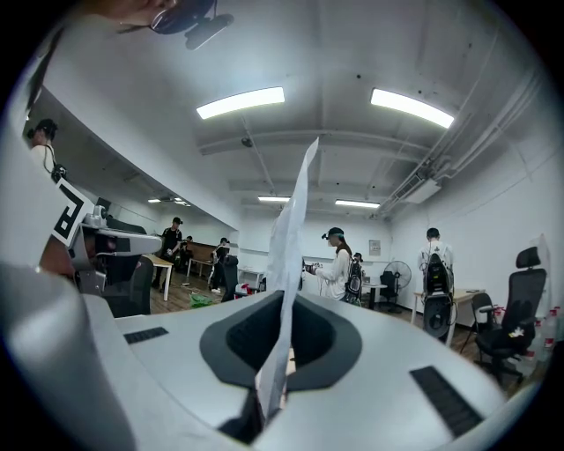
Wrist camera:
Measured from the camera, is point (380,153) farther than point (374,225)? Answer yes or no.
No.

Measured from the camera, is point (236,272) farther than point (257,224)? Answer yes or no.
No.

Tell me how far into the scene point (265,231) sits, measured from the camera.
510 centimetres.

